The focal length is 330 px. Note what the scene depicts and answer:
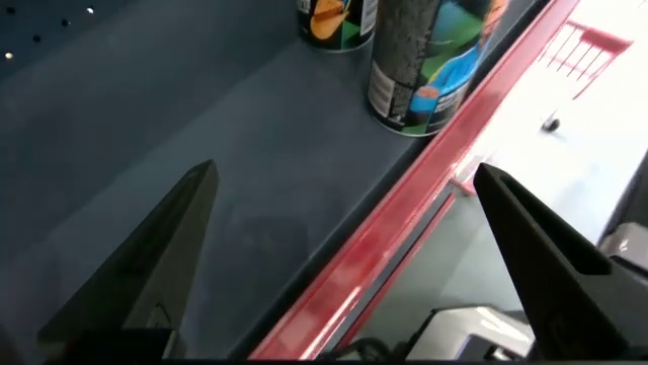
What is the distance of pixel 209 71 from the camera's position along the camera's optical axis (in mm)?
268

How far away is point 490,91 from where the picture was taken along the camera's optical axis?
0.262 meters

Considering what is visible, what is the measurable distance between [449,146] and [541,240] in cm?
16.3

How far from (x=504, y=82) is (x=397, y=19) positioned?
14.8 cm

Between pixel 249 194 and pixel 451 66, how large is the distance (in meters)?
0.142

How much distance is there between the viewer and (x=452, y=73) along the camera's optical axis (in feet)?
0.624

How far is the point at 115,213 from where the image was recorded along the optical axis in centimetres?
21.0

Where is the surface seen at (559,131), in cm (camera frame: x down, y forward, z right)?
(-25.5, 142.3, 103.2)

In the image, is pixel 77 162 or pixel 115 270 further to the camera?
pixel 77 162

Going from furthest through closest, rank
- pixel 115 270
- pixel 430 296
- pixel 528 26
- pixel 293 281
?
pixel 430 296 > pixel 528 26 > pixel 293 281 > pixel 115 270

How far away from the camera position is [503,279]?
1.156 metres

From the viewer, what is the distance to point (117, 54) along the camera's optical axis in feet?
0.930

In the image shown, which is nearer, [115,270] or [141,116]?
[115,270]

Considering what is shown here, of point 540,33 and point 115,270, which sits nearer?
point 115,270

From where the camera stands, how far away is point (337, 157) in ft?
0.736

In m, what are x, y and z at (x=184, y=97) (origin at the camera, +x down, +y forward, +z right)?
(-0.071, 0.255, -0.104)

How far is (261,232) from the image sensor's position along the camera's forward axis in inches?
7.94

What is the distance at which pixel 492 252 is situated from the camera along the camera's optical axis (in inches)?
47.42

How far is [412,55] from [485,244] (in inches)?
47.55

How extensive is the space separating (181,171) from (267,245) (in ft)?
0.264

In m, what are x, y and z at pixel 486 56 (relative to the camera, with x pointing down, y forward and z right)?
(-0.107, 0.264, 0.133)

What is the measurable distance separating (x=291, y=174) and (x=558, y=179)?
4.815 feet

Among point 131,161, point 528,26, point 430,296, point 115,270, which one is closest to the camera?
point 115,270
